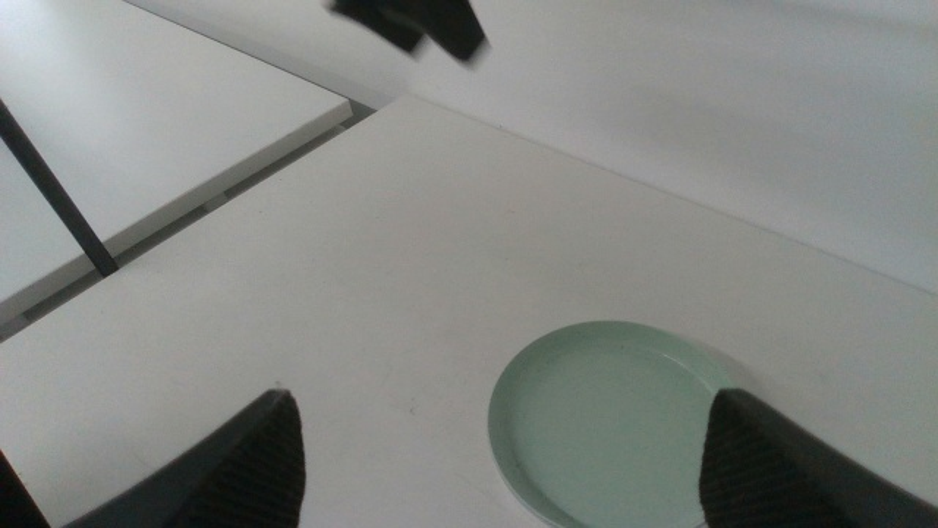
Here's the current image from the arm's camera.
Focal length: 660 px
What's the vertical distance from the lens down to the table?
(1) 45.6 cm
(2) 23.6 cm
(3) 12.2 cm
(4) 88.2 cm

(1) 45.6 cm

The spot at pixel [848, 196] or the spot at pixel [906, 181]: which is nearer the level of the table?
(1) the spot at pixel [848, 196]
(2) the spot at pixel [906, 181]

(1) the spot at pixel [848, 196]

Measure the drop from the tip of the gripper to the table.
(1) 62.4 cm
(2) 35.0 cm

(2) 35.0 cm

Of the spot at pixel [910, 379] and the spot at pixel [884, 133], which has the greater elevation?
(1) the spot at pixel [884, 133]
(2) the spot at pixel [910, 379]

(1) the spot at pixel [884, 133]

